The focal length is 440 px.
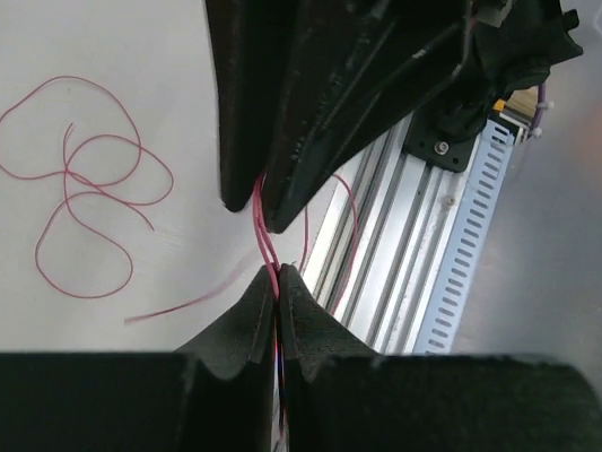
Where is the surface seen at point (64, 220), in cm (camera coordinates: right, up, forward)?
(-20.7, 0.4, 36.6)

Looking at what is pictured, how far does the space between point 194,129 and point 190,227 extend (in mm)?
92

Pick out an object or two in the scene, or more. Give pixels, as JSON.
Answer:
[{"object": "red-pink cable", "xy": [267, 242]}]

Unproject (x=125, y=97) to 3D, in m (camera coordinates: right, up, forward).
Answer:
(-0.162, 0.117, 0.388)

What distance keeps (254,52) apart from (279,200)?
1.47 inches

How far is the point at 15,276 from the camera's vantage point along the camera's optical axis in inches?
13.87

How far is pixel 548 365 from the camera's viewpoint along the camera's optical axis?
0.032 metres

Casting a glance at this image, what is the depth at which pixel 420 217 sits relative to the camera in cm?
45.4

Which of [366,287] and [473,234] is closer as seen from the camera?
[366,287]

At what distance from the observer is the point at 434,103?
450mm

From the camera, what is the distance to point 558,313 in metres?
0.489

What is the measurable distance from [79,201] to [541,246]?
480 millimetres

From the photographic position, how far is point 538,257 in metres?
0.491

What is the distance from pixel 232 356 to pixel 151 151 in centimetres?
35.3

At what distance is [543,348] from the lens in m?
0.480

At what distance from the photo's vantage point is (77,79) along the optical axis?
378 millimetres

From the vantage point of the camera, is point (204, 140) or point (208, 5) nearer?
point (208, 5)

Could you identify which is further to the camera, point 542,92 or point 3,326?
point 542,92
